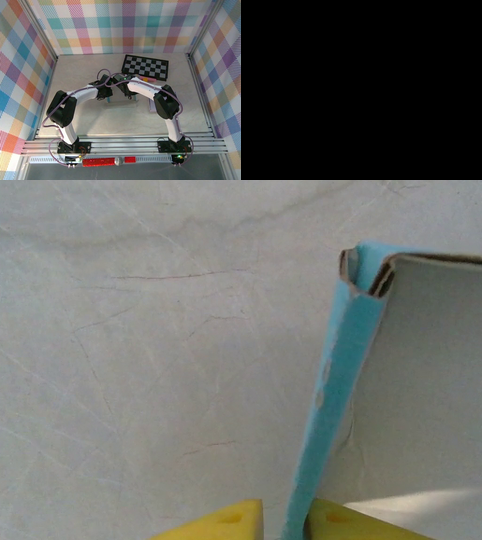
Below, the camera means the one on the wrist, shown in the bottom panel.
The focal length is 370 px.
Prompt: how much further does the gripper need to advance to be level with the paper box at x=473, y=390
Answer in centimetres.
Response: approximately 5.0 cm

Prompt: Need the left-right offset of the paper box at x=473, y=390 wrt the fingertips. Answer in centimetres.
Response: right by 7.0 cm

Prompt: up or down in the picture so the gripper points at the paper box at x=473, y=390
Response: up

